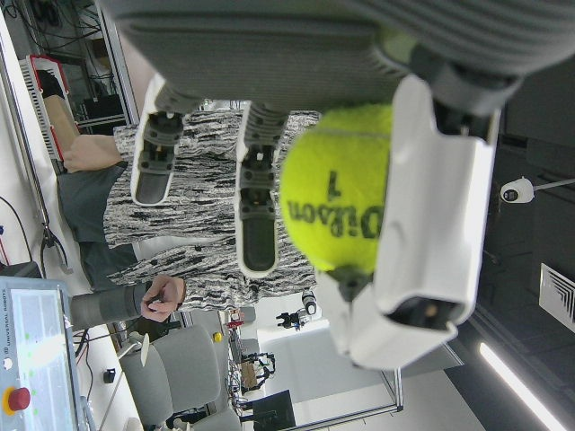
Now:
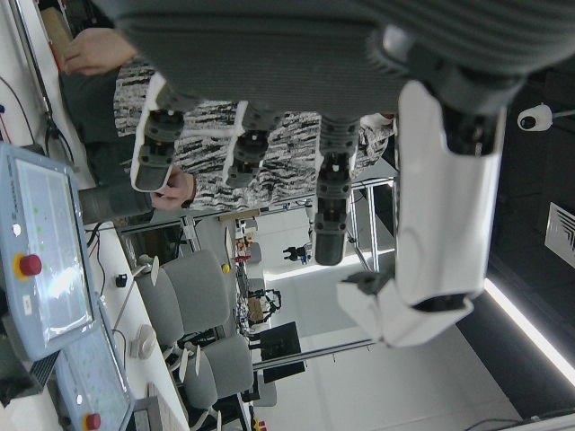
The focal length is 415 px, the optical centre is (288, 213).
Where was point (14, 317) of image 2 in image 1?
out of view
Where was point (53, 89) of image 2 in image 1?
[50, 197]
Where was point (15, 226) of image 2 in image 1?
[7, 360]
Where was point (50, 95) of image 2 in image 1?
[47, 204]
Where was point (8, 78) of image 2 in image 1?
[8, 195]
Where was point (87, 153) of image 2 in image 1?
[81, 252]
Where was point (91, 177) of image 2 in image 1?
[84, 275]
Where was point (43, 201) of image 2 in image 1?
[35, 324]
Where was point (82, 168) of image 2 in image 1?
[75, 268]
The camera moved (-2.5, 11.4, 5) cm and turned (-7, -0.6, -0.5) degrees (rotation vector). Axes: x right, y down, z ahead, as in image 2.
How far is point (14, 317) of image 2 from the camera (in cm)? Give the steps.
In image 1: out of view, so can't triangulate
Depth by eye ≈ 53.0 cm
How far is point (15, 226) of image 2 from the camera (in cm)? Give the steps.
In image 1: (7, 360)
Lens distortion: small
Corrected for the turn = (7, 360) rotated by (7, 0.6, 0.5) degrees = (22, 302)
Shift in y = 302 - 226 = 76 px
Pixels from centre = 302 - 213 = 89 px
Depth = (focal length * move down - pixels from centre * move ahead) / shift = (415 * 11.4 - 89 * 5) / 76 = (4731 - 445) / 76 = 4286 / 76 = 56.4 cm
